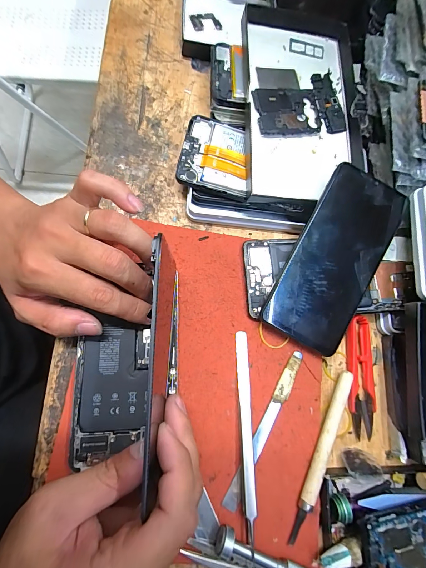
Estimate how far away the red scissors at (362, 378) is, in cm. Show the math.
Edge pixels: (362, 316), (368, 440)
Real size parallel to the image plane ≈ 10.8 cm
Size in the image = sqrt((368 - 362)^2 + (440 - 316)^2) = 124 px
Focal length ≈ 280 px
Depth = focal length * real size / size in the image = 280 * 10.8 / 124 = 24.4 cm
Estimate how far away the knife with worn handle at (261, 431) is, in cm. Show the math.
Edge pixels: (300, 352), (227, 510)
Real size parallel to the image plane ≈ 14.0 cm
Size in the image = sqrt((300 - 227)^2 + (510 - 352)^2) = 174 px
Depth = focal length * real size / size in the image = 280 * 14.0 / 174 = 22.5 cm
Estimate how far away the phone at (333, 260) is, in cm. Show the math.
Edge pixels: (377, 179), (294, 339)
Real size parallel to the image plane ≈ 15.2 cm
Size in the image = sqrt((377 - 294)^2 + (339 - 179)^2) = 180 px
Depth = focal length * real size / size in the image = 280 * 15.2 / 180 = 23.6 cm
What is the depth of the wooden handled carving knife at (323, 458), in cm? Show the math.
Edge pixels: (348, 370), (294, 543)
Real size parallel to the image plane ≈ 14.3 cm
Size in the image = sqrt((348 - 294)^2 + (543 - 370)^2) = 181 px
Depth = focal length * real size / size in the image = 280 * 14.3 / 181 = 22.1 cm
